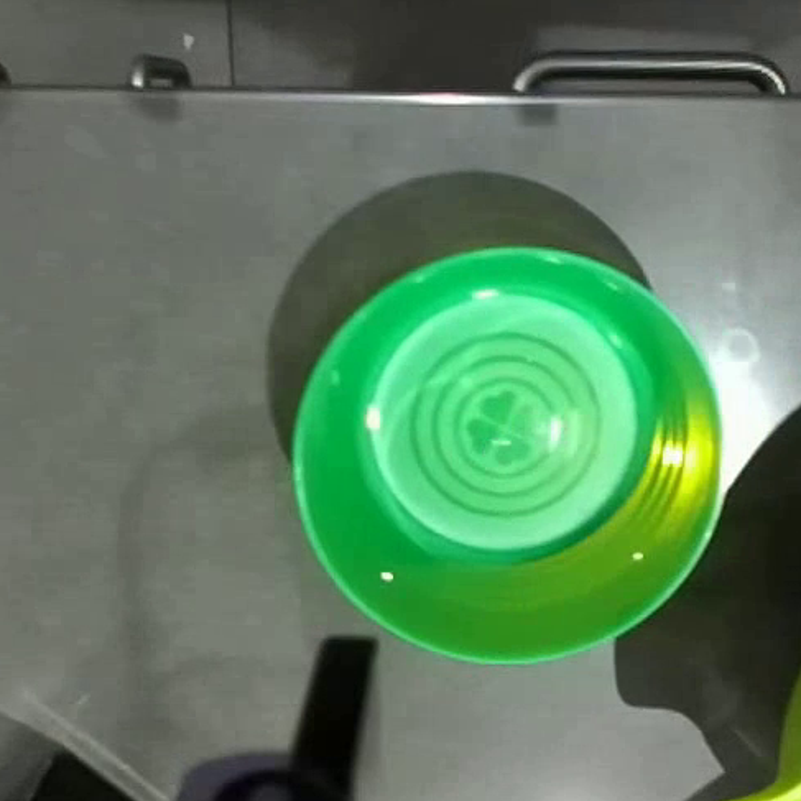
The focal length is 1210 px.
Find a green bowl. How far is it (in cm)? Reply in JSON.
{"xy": [510, 408], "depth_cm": 37.3}
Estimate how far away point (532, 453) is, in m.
0.378
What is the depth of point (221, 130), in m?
0.350
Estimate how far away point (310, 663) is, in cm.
41.0
